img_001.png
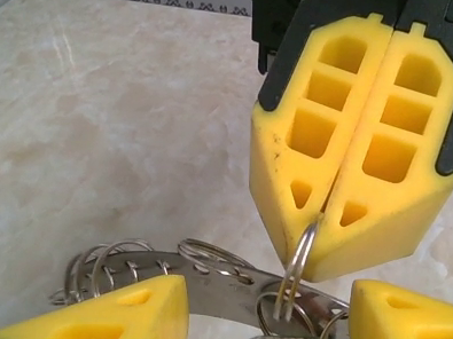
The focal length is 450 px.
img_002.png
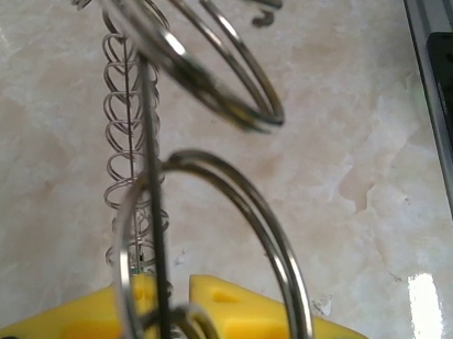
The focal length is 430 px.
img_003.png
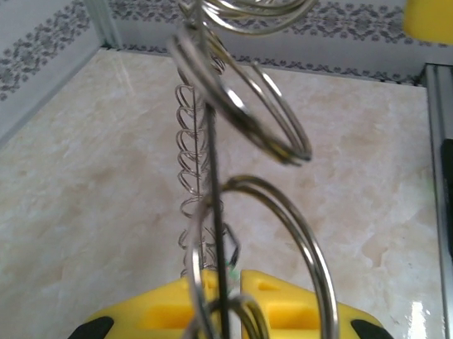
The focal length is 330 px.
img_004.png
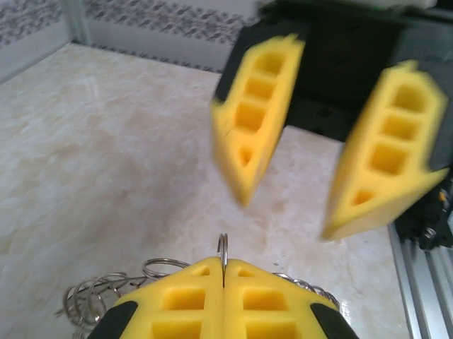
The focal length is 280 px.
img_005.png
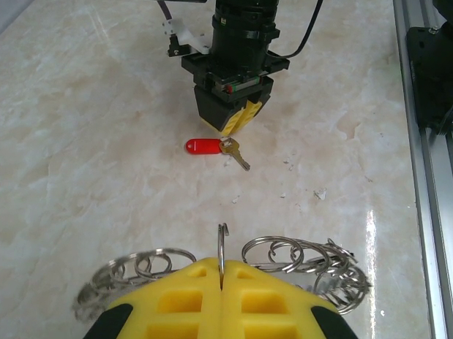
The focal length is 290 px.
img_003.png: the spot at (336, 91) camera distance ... 59.9 cm
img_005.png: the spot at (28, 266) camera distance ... 30.3 cm
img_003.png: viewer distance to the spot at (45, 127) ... 60.7 cm
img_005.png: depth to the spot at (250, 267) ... 8.4 cm
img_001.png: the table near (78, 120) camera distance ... 50.0 cm
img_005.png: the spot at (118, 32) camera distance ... 51.3 cm
